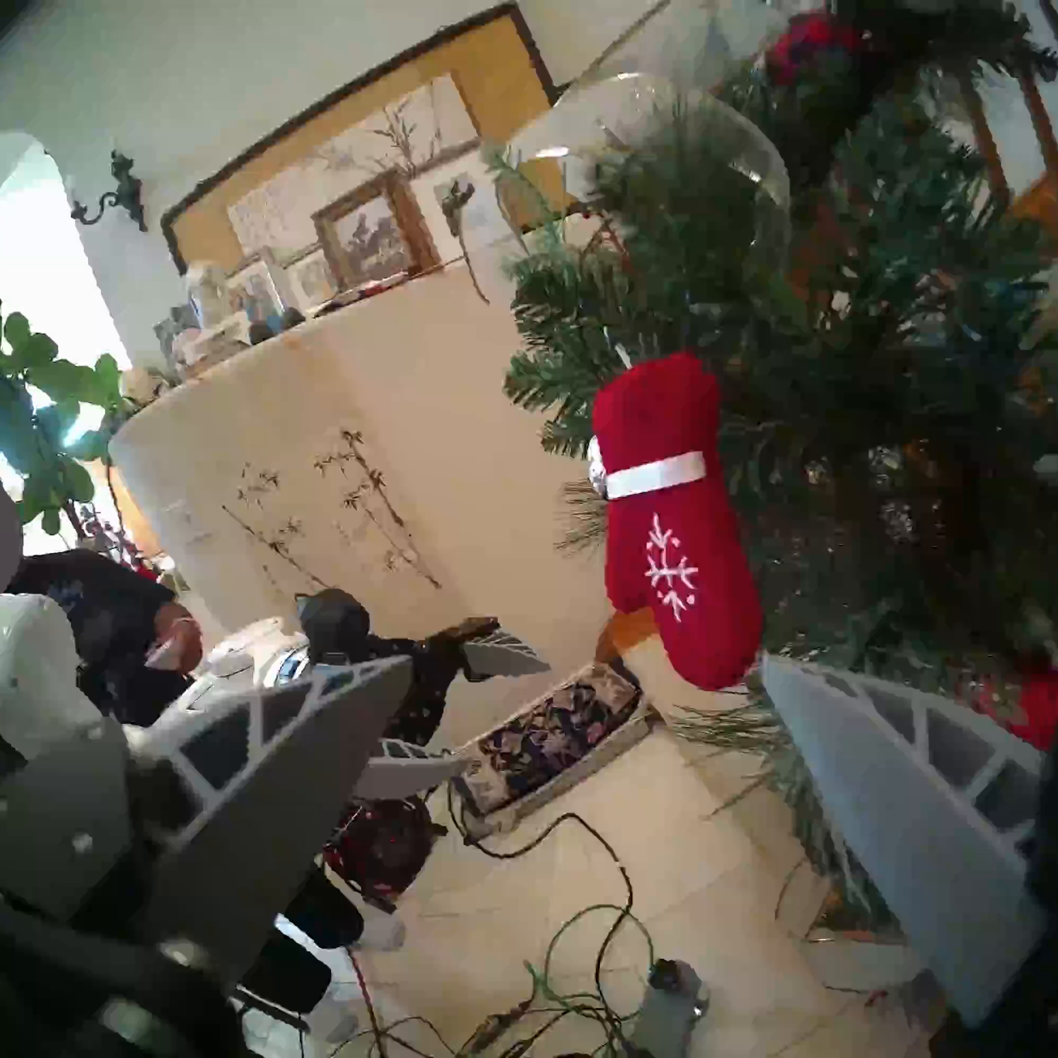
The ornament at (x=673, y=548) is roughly 2 inches across.
